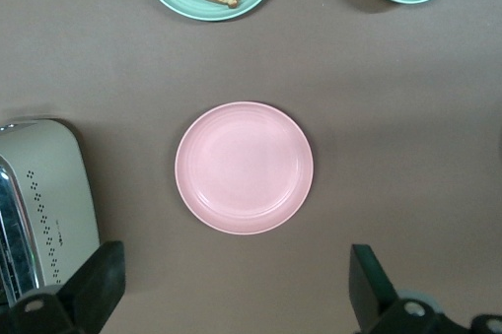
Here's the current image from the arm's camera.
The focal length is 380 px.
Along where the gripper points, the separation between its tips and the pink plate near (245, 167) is 0.40 metres.
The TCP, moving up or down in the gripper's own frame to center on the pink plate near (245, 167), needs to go 0.04 metres down.
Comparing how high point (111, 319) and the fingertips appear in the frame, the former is lower.
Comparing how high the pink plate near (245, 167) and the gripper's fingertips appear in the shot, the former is higher.
